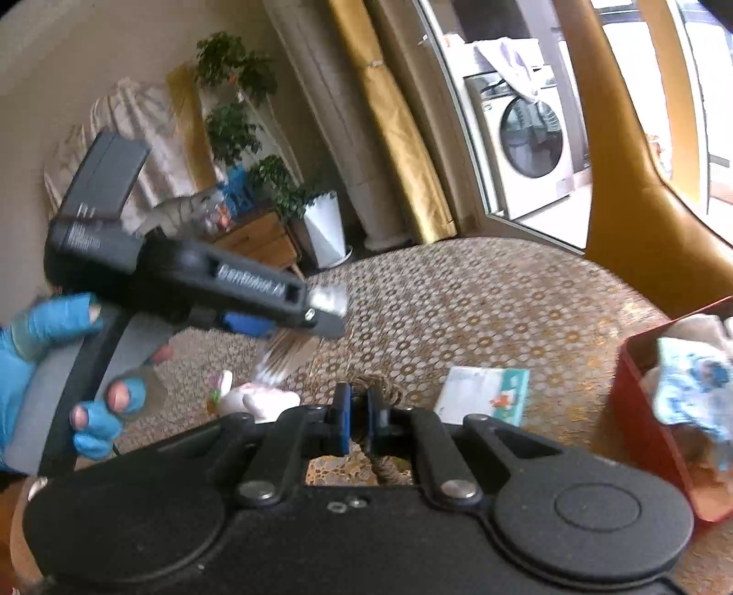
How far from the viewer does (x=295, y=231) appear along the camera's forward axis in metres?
1.824

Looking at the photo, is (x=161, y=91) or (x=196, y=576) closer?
(x=196, y=576)

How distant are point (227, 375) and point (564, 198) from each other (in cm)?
206.3

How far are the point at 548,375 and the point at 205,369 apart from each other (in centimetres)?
56.1

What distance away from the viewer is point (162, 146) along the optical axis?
4.977 feet

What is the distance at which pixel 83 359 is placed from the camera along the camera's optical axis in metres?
0.132

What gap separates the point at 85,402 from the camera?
13.0cm

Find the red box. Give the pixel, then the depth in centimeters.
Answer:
(642, 412), 18.6 centimeters

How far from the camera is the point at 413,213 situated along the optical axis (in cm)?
160.0

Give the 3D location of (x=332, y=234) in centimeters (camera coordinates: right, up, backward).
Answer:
(-15.6, 43.8, -186.4)

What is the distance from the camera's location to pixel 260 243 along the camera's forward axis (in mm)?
1726

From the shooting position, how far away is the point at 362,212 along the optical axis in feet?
5.989

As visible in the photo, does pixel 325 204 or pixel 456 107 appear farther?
pixel 325 204

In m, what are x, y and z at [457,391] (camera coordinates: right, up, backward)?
(0.095, -0.076, -0.319)

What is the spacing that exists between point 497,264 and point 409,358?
0.224m

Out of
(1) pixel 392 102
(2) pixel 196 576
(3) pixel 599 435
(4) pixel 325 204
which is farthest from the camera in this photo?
(4) pixel 325 204

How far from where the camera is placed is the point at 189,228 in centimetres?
186.9

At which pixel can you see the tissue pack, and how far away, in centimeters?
(486,394), 30.3 centimeters

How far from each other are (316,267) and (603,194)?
1.605m
